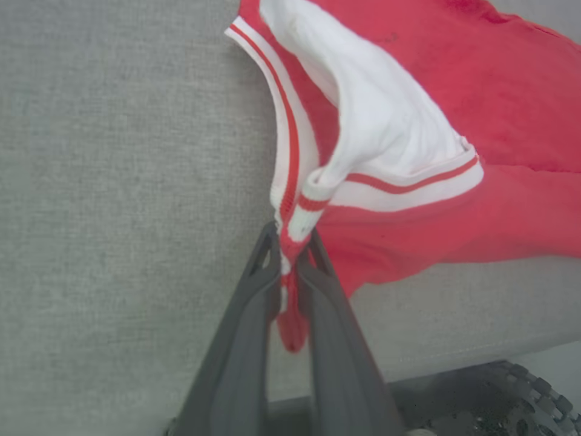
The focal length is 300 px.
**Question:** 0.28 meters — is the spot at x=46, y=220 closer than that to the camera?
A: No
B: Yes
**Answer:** B: Yes

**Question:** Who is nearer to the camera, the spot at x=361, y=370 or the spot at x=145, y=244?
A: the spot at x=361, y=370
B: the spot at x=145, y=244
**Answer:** A: the spot at x=361, y=370

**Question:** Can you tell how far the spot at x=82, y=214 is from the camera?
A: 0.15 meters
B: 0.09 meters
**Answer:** A: 0.15 meters

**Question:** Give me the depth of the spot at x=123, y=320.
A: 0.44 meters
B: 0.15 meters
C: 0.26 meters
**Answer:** B: 0.15 meters

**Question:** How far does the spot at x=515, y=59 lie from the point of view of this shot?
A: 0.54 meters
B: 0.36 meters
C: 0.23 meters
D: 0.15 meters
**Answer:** C: 0.23 meters

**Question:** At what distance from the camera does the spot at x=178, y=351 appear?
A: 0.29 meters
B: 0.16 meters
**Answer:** B: 0.16 meters

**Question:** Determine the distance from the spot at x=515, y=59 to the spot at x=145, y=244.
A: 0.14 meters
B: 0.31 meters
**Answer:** B: 0.31 meters

